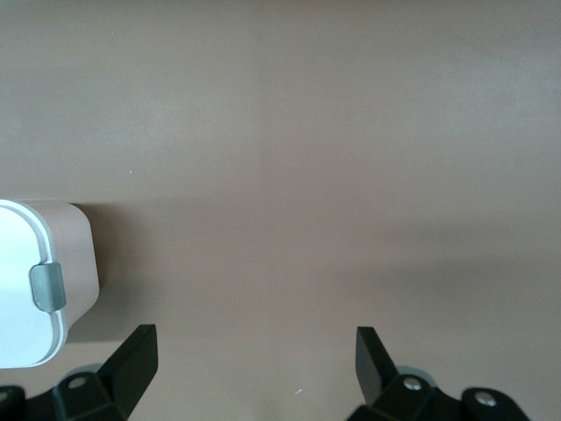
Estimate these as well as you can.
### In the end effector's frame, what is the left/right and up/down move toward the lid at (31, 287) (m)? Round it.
0.31 to the left, then 0.07 down

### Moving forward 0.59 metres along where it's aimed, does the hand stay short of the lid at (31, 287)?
no

